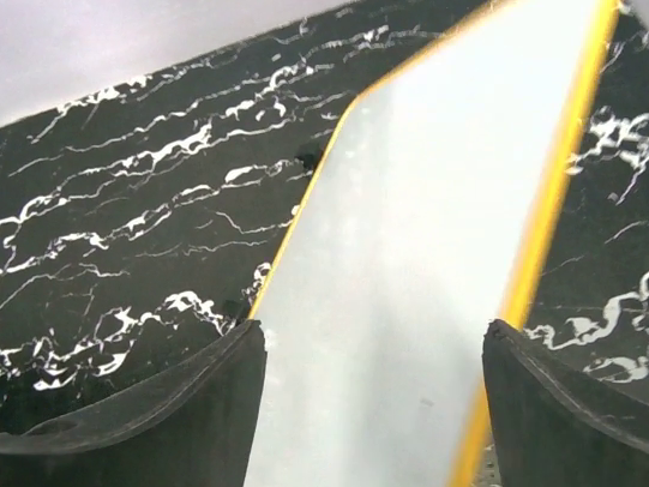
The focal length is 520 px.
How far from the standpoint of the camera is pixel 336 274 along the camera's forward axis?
0.309 meters

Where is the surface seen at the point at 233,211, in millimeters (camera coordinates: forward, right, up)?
(478, -80, 28)

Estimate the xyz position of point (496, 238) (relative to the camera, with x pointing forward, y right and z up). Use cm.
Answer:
(19.2, 6.5, 0.2)

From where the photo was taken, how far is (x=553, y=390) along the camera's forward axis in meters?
0.087

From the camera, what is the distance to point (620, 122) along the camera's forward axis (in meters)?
0.447

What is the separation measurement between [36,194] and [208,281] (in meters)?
0.199

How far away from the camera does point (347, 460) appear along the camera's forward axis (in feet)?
0.697

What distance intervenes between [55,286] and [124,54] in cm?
24.1

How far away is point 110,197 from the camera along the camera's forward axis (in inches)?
19.93

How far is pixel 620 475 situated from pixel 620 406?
23 mm

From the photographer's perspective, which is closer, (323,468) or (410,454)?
(410,454)

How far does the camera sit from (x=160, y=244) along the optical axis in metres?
0.479

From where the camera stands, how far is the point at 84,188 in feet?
1.690

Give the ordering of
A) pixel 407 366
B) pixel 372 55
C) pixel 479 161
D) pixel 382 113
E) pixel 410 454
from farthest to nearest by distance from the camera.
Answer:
pixel 372 55
pixel 382 113
pixel 479 161
pixel 407 366
pixel 410 454

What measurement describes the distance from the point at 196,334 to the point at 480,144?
0.297 metres

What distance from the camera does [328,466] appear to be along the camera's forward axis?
22.2 centimetres

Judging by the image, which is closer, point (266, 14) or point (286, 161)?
point (286, 161)

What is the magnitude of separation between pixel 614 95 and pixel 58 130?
0.538m

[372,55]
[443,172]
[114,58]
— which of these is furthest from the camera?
[114,58]

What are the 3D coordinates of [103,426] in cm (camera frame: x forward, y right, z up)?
(7.5, -3.1, -2.6)

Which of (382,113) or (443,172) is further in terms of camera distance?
(382,113)

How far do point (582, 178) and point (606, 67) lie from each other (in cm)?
12.3

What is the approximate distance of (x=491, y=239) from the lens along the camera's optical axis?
0.640 ft
